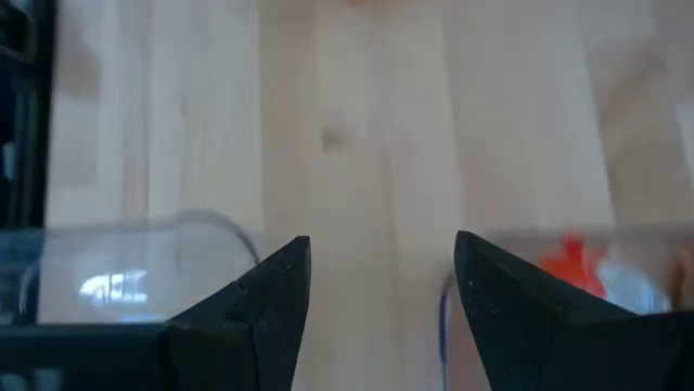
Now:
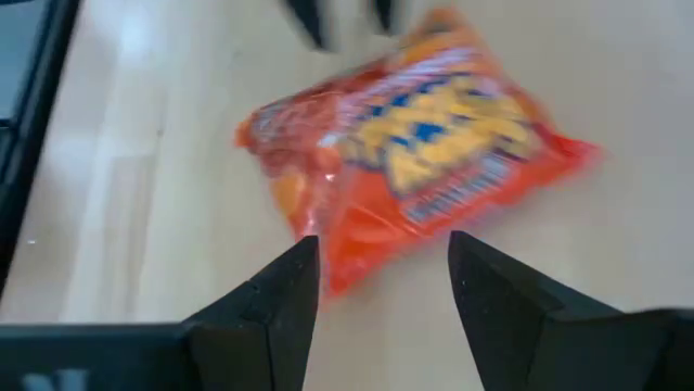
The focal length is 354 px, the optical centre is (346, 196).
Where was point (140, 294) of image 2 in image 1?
[153, 68]
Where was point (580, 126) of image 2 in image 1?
out of view
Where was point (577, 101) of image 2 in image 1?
out of view
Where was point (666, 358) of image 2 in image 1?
on the gripper
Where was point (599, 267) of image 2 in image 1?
[448, 20]
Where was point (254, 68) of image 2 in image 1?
out of view
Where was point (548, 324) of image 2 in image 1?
on the gripper
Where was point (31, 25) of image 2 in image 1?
out of view
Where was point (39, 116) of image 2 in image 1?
out of view
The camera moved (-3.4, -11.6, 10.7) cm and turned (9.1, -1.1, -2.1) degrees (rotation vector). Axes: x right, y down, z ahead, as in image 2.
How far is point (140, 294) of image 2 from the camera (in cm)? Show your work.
In image 1: (153, 68)
Lens distortion: small
Corrected for the turn = (153, 68) rotated by (-9.1, 1.1, 2.1) degrees = (173, 123)
Shift in y = 123 - 294 = -171 px
Pixels from centre = 123 - 196 = -73 px
Depth = (focal length · move down - pixels from centre · move ahead) / shift = (354 · (-11.6) - (-73) · 10.7) / (-171) = (-4106.4 - (-781.1)) / (-171) = -3325.3 / (-171) = 19.4 cm
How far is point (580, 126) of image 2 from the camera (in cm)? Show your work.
In image 1: out of view, so can't triangulate
Depth ≈ 18.5 cm
